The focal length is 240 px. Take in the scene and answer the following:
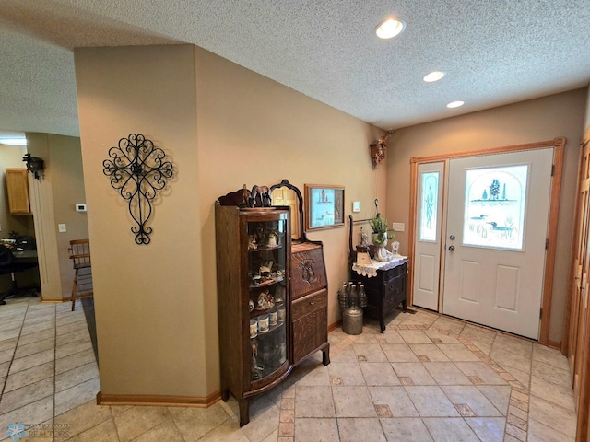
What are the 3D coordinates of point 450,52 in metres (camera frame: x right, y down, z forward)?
(1.12, -1.21, 1.74)

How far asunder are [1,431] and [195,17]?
9.75 feet

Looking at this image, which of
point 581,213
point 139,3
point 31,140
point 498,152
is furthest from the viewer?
point 31,140

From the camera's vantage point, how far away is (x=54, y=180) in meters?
3.76

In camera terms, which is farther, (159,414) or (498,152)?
(498,152)

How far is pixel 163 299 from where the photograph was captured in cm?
180

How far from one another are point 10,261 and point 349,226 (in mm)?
5154

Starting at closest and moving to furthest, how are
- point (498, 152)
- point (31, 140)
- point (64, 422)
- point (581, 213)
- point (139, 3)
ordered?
point (139, 3), point (64, 422), point (581, 213), point (498, 152), point (31, 140)

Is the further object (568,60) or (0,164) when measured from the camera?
(0,164)

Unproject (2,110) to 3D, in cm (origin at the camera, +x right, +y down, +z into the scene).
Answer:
(-333, -126, 274)

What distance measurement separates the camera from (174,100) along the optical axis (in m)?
1.70

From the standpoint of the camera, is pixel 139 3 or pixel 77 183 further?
pixel 77 183

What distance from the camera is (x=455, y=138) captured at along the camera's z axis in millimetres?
3033

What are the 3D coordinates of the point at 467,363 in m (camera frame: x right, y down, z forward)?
(1.64, 1.35, 2.29)

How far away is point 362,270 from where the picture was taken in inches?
114

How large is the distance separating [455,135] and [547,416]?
280cm

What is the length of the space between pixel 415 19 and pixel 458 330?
3153mm

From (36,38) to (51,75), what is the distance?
0.58 metres

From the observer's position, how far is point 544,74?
2012 mm

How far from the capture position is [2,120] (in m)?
3.07

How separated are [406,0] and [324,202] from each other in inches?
69.3

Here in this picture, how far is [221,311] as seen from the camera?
1.86 meters

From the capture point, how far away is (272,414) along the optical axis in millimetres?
1751
